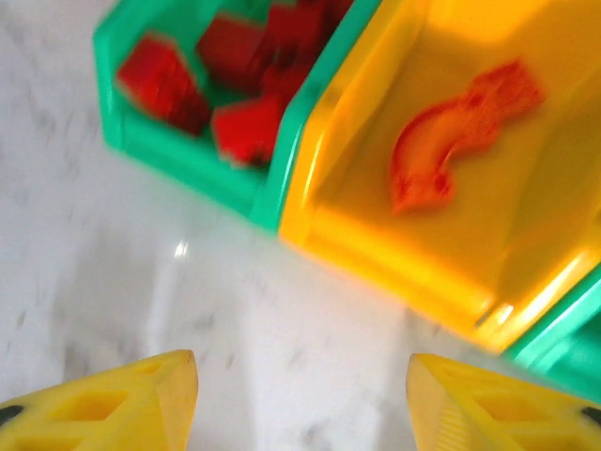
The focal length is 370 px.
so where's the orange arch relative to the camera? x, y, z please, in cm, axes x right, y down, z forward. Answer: (9.2, -5.5, 21.1)
